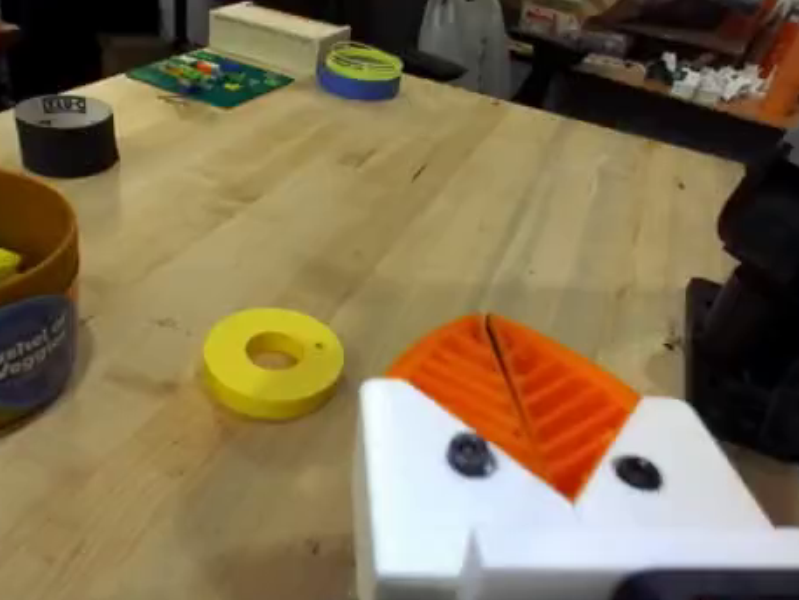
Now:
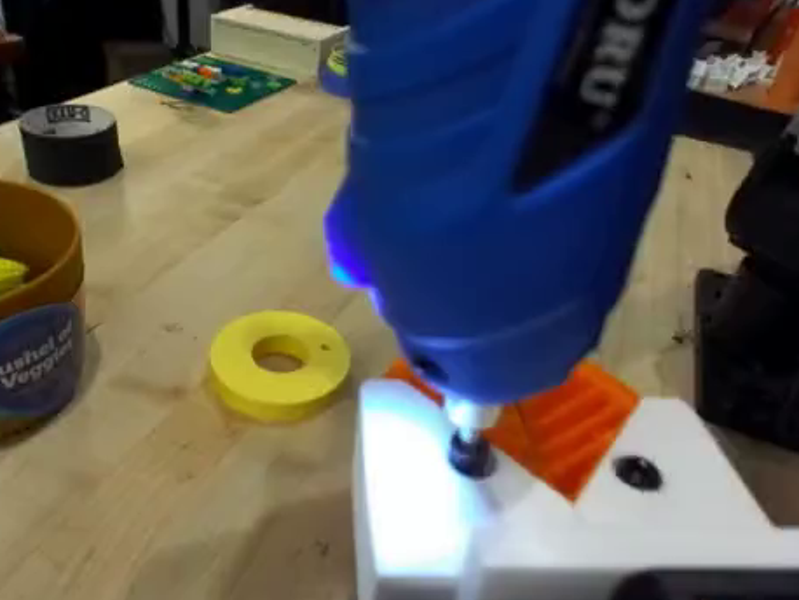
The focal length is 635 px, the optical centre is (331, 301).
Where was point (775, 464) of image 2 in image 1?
[762, 472]
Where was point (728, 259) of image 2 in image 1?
[720, 267]
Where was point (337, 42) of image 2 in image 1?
[336, 42]
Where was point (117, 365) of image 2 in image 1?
[110, 358]
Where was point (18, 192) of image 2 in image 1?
[12, 181]
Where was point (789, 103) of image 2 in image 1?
[780, 117]
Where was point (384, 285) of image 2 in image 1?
moved
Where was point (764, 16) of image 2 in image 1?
[758, 30]
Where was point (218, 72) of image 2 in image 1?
[217, 68]
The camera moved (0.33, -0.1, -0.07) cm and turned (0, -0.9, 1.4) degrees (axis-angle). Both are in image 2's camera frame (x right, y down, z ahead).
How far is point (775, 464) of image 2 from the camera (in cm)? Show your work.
Match in image 1: (762, 472)
Lens distortion: small
Corrected for the turn = (762, 472) rotated by (0, 0.9, -1.4) degrees = (781, 463)
Shift in x = 781 - 775 = 6 px, too small to triangulate
Estimated depth ~ 39.1 cm
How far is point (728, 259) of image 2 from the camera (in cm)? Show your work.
Match in image 1: (720, 267)
Lens distortion: small
Corrected for the turn = (720, 267) rotated by (0, 0.9, -1.4) degrees = (733, 257)
Shift in x = 733 - 728 = 5 px, too small to triangulate
Estimated depth ~ 59.5 cm
